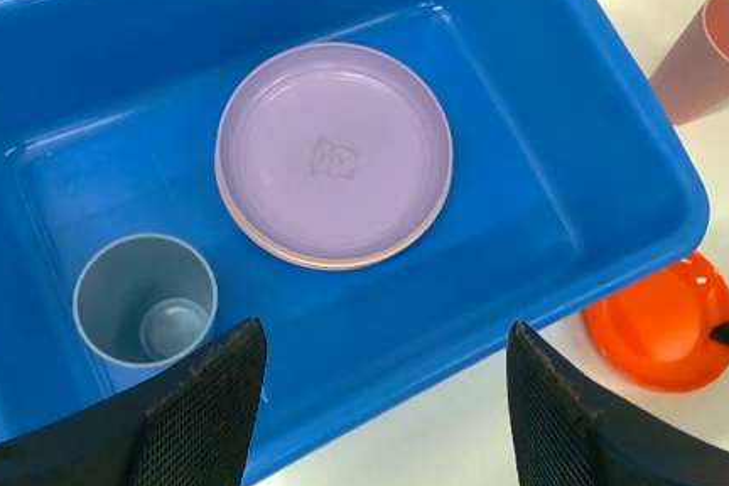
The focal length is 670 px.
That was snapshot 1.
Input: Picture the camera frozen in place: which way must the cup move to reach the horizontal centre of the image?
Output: right
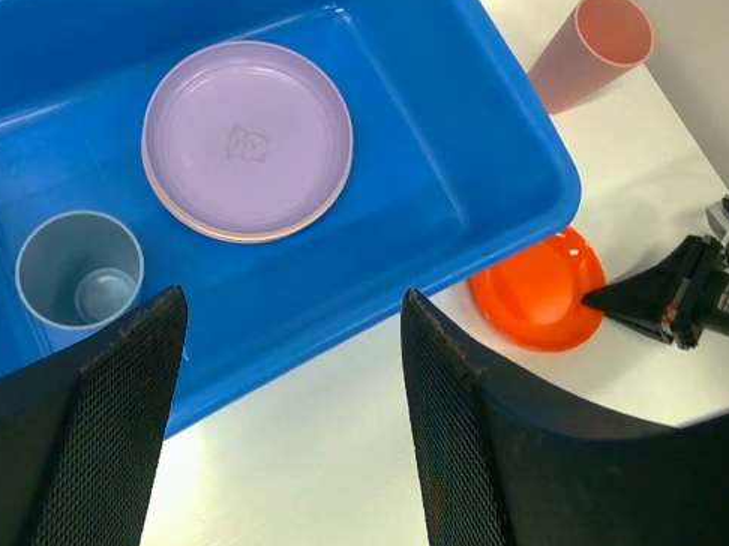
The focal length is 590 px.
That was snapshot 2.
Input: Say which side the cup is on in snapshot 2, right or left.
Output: left
